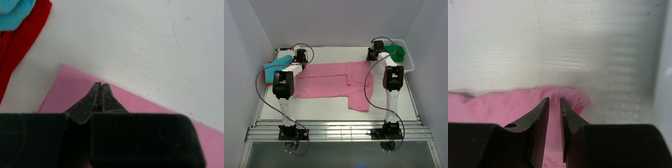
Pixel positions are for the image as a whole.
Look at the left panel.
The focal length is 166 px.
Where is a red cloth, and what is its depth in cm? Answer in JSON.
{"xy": [23, 42], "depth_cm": 19.2}
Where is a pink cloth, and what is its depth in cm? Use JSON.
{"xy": [60, 95], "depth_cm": 19.8}
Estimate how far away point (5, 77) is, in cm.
18.7
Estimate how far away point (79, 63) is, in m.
0.205
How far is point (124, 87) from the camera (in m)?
0.209
